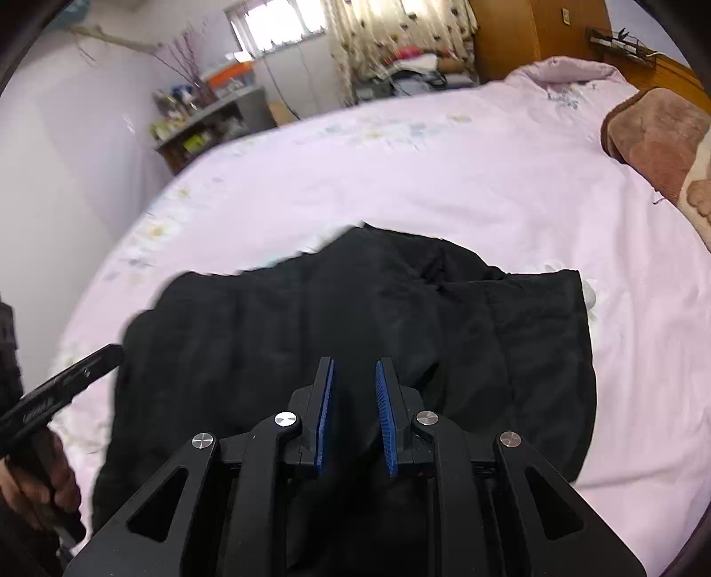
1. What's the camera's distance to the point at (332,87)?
I'd estimate 138.8 centimeters.
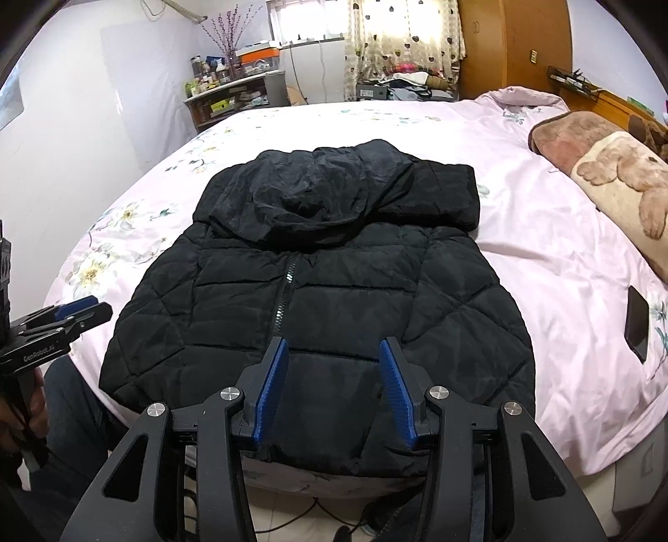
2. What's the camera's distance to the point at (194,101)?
I'd estimate 142.5 centimeters.
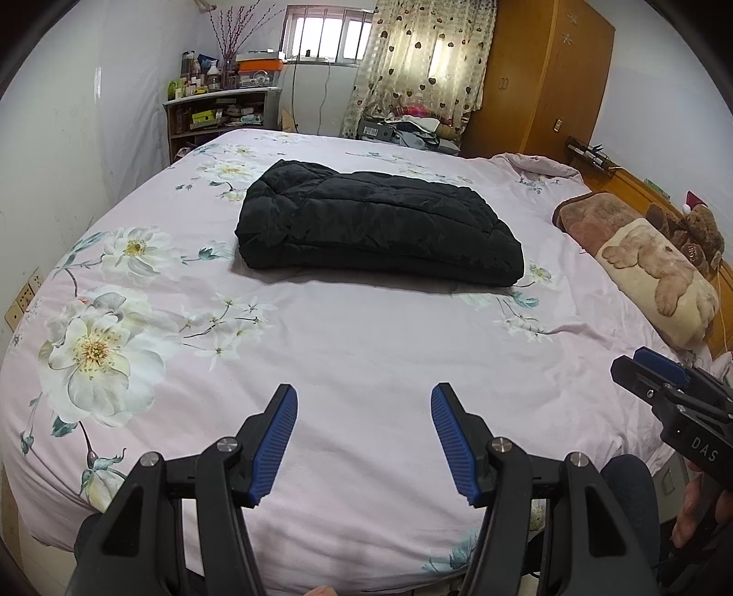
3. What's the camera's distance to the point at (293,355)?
I'd estimate 30.3 centimeters.
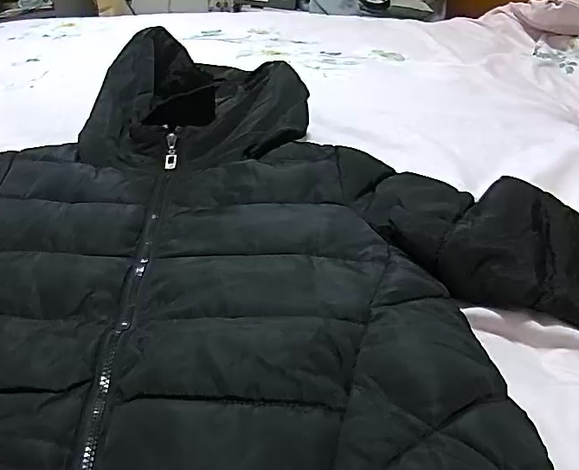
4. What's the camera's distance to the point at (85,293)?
I'd estimate 35.6 centimeters.
